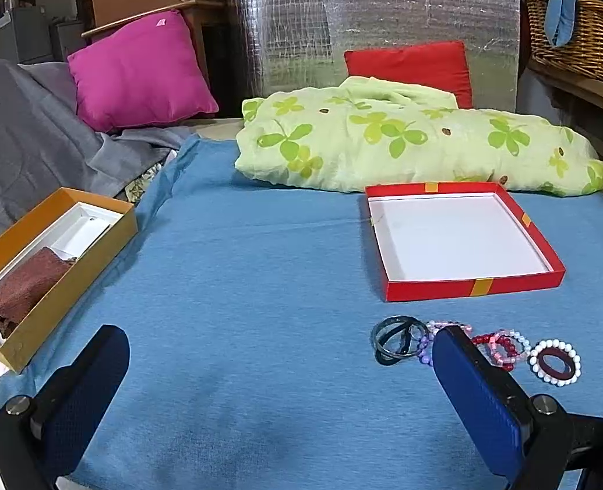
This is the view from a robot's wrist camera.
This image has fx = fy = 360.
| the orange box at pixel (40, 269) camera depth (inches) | 18.0 |
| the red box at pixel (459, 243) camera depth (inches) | 19.9 |
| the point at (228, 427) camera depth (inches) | 12.5 |
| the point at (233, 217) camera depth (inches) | 25.0 |
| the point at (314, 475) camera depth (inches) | 10.8 |
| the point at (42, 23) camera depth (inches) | 114.1 |
